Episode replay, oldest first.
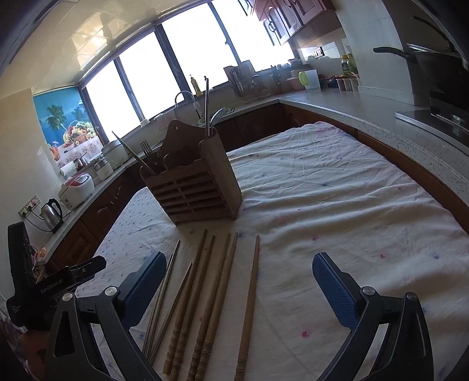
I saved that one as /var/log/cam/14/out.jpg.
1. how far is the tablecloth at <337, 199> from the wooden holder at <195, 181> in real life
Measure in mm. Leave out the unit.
221
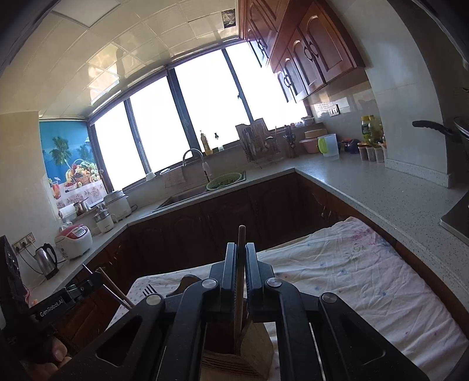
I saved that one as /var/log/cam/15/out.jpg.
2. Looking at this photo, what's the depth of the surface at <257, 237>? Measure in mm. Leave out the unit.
1344
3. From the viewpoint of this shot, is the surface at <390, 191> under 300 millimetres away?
no
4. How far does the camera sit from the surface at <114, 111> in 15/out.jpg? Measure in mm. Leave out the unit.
1725
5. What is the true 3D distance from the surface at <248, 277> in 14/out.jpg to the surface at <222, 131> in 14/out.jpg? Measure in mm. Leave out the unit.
1252
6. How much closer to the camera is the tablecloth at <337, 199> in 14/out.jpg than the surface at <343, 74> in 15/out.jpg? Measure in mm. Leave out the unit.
342
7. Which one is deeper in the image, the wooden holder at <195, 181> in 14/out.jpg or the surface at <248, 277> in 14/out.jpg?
wooden holder at <195, 181> in 14/out.jpg
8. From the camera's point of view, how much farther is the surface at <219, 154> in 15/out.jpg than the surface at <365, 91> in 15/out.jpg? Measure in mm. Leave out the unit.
962
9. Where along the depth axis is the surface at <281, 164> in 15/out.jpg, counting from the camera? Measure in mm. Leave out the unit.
1406
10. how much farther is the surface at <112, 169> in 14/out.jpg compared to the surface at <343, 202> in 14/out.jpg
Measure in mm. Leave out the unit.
1227
